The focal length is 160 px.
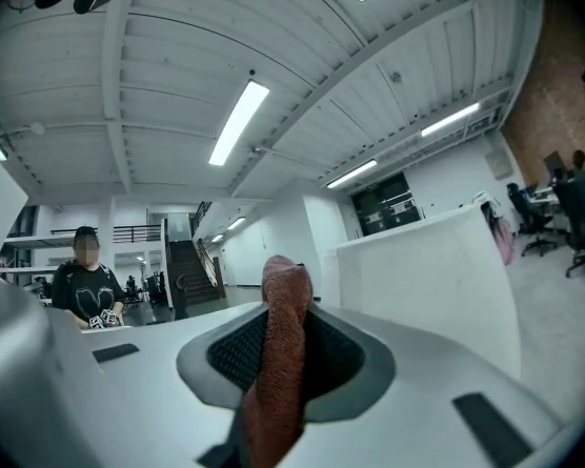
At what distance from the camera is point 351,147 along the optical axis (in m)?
2.788

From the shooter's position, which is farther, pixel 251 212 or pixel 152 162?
pixel 251 212

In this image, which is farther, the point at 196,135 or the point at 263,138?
the point at 263,138

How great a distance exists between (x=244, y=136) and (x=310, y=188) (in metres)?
2.060

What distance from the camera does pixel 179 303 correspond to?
140.2 centimetres

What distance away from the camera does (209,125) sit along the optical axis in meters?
1.604

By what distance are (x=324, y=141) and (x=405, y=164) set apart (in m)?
2.487

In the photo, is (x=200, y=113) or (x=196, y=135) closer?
(x=200, y=113)

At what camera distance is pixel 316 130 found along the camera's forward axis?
2187mm

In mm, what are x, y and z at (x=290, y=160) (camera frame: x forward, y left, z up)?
(2819, 25, 1389)

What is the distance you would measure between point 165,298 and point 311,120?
6187 millimetres

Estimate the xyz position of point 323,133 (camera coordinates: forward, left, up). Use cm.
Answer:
(225.9, -50.7, 161.5)

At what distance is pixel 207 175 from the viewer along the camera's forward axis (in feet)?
8.531

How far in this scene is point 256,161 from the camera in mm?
2420

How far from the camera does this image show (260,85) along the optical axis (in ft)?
3.200

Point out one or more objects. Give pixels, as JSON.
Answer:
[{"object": "cloth", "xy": [278, 366]}, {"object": "shade", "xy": [439, 278]}]

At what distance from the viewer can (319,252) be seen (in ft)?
10.737

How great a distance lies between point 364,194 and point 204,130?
4.333m
